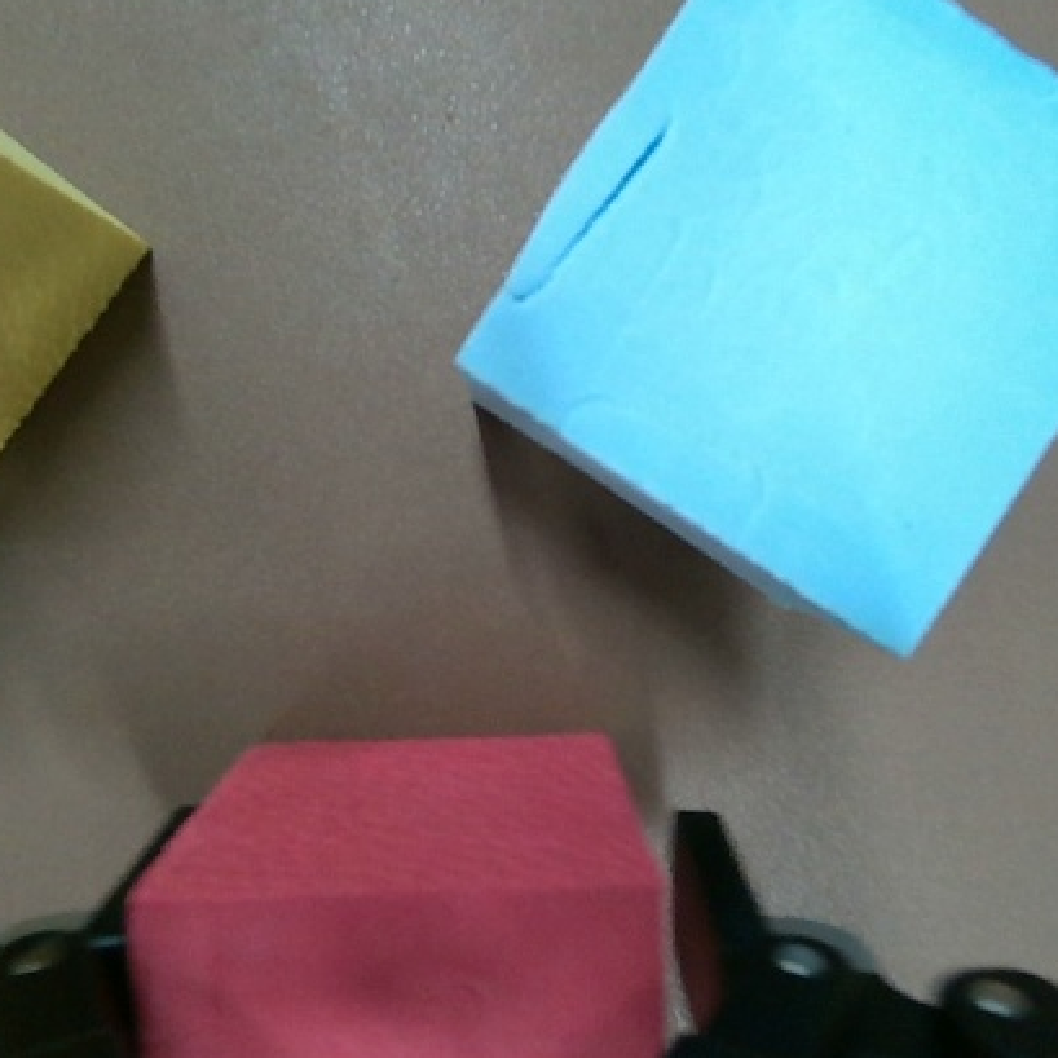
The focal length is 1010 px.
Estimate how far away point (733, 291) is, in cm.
10.6
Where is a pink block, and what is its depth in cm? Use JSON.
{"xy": [407, 932], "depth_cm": 10.9}
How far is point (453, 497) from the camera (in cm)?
16.7
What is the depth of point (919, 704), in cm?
17.0
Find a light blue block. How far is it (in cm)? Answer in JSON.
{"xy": [816, 298], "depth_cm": 10.6}
